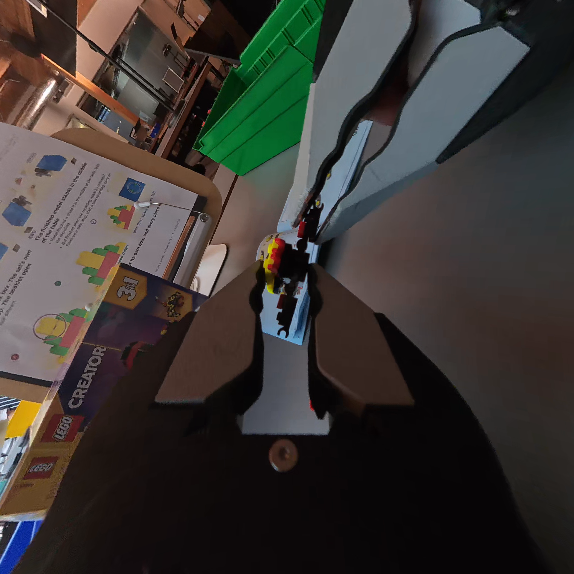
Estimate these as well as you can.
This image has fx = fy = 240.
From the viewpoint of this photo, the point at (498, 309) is 13.0 cm away.
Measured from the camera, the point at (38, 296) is 27.8 cm away.
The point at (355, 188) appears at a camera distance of 11.2 cm.
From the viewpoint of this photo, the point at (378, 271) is 19.1 cm away.
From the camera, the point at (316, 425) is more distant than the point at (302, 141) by 6.1 cm.
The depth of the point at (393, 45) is 9.3 cm.
